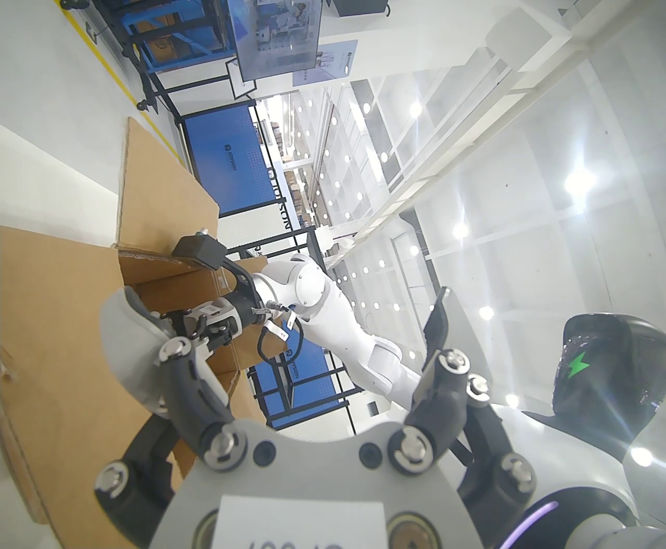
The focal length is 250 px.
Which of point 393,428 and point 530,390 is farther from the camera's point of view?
point 530,390

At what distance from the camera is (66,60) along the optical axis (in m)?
1.272

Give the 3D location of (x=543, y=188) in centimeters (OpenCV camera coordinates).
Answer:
(350.1, -139.9, 365.6)

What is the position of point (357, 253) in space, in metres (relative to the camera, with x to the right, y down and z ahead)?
(1.094, -0.705, 7.014)

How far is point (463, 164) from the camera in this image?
4784 millimetres

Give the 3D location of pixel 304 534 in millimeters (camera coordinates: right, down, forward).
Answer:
(-3, 48, 44)

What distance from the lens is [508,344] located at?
426.0 centimetres

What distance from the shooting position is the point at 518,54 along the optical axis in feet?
9.497

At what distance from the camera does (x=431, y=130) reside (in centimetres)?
460.0

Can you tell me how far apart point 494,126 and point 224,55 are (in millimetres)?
4477

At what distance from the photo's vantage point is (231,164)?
3356 mm

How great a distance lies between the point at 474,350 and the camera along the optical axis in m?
0.086

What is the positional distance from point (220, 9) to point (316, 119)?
349.6 centimetres

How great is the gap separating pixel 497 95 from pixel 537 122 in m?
0.764

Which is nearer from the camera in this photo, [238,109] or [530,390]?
[238,109]

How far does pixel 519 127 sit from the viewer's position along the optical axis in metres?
3.918

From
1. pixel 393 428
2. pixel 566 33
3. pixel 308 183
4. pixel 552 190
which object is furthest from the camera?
pixel 308 183

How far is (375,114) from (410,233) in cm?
269.9

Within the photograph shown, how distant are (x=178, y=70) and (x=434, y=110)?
4.272m

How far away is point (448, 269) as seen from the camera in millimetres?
5109

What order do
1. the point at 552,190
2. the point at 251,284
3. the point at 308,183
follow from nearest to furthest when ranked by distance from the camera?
the point at 251,284 → the point at 552,190 → the point at 308,183

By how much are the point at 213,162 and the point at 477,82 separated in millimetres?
4568
